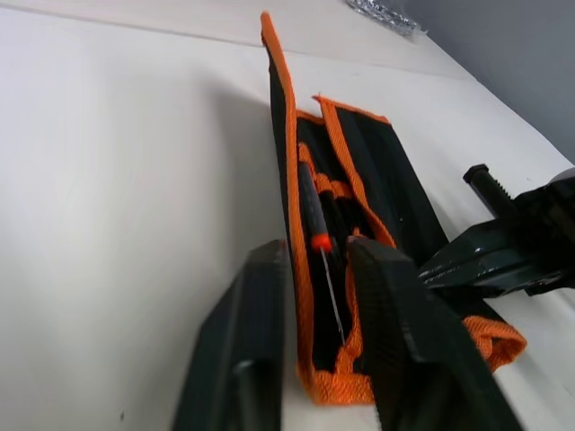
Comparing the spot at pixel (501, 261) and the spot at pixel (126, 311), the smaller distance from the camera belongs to the spot at pixel (126, 311).
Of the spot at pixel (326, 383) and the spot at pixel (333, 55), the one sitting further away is the spot at pixel (333, 55).
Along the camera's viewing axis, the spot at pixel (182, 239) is 13.0 cm out.
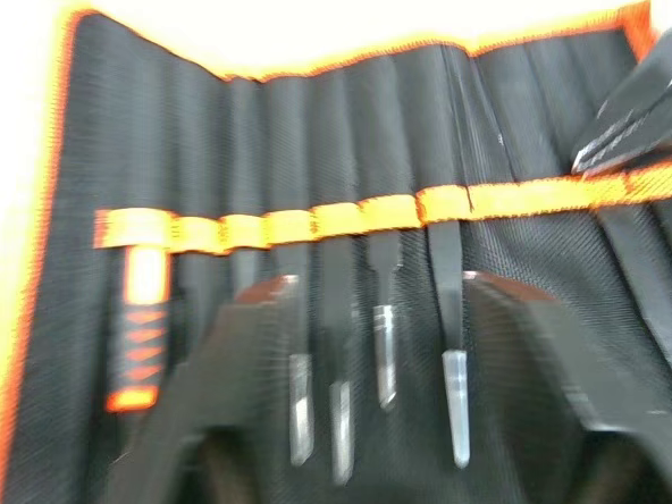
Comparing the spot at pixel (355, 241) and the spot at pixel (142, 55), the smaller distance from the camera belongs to the spot at pixel (355, 241).
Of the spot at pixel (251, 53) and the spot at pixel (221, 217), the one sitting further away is the spot at pixel (251, 53).
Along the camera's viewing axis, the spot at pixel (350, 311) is 12.4 cm out.
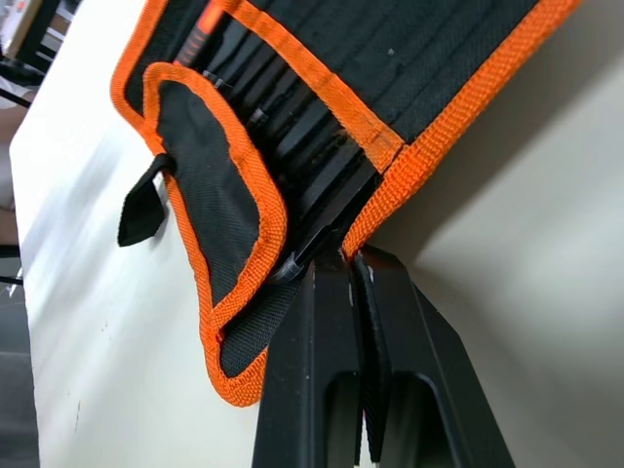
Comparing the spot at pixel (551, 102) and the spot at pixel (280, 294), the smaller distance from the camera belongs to the spot at pixel (551, 102).
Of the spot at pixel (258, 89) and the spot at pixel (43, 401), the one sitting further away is the spot at pixel (43, 401).
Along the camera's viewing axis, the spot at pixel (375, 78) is 10.1 cm out.
